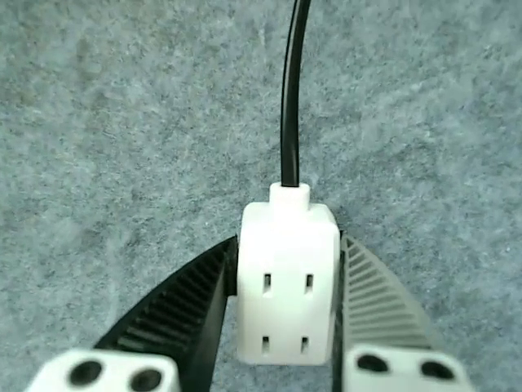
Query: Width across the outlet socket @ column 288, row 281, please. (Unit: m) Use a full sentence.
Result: The outlet socket @ column 288, row 281 is roughly 0.030 m across.
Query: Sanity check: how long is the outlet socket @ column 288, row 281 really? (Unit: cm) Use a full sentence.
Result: Taking its longest dimension, the outlet socket @ column 288, row 281 measures about 5.6 cm.
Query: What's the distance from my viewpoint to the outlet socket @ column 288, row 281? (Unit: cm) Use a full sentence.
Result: From the viewpoint of this photo, the outlet socket @ column 288, row 281 is 11.0 cm away.
